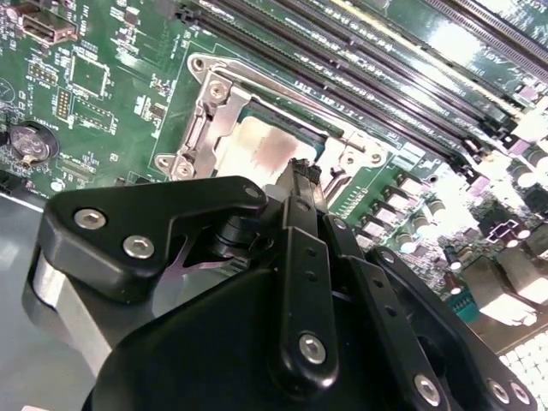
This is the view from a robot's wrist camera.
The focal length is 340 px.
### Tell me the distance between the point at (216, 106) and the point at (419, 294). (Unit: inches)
Best guess: 4.5 inches.

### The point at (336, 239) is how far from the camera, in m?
Approximately 0.116 metres.

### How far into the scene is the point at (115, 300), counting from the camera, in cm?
Somewhere near 7.1 centimetres.

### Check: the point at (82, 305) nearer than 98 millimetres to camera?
Yep

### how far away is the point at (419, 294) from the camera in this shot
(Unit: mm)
I'd estimate 105 millimetres.

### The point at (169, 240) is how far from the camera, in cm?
Estimated at 7.9 centimetres.

